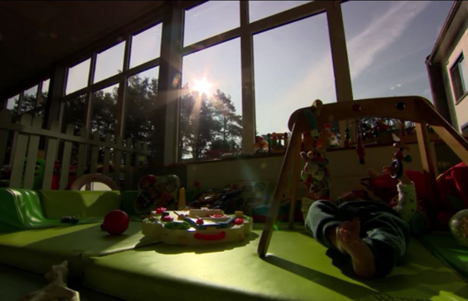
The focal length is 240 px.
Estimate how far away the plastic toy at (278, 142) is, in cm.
175.0
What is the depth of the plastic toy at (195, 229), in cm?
79.7
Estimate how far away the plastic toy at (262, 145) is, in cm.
181.1
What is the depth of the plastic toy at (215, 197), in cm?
155.7
